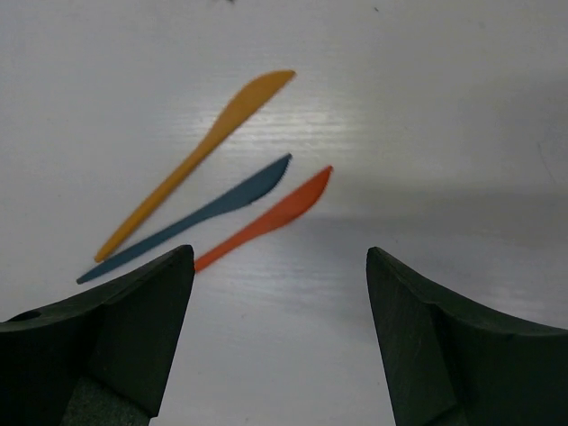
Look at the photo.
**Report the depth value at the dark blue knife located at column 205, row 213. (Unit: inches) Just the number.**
8.6

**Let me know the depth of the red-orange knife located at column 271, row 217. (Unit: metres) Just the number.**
0.207

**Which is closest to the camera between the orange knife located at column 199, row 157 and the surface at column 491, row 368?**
surface at column 491, row 368

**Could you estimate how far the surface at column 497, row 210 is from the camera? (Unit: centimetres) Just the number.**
16.9

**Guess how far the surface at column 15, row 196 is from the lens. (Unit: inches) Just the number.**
10.7

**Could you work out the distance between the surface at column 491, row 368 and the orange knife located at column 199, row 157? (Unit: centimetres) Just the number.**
18.7

